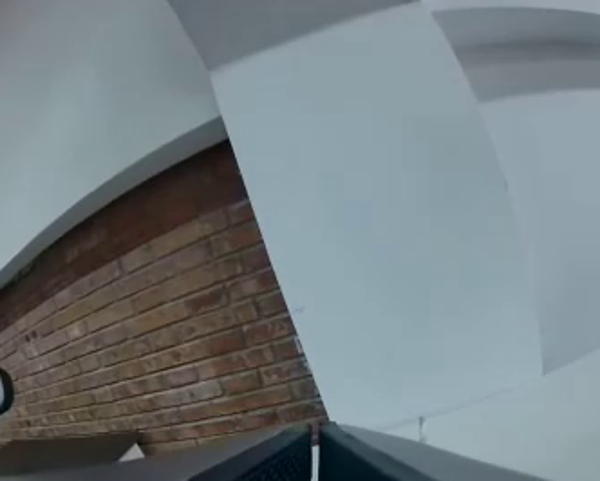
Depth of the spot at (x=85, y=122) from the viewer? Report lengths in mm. 575 millimeters.
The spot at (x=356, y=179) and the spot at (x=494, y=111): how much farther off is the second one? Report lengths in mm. 138 millimeters.
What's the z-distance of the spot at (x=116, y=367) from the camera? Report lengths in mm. 699 millimeters.
